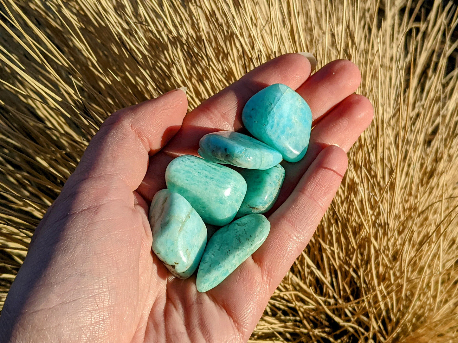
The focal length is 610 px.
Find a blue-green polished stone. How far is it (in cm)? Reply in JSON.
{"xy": [177, 233], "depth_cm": 18.5}
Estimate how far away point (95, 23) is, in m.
0.242
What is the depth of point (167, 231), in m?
0.185
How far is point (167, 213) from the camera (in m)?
0.187
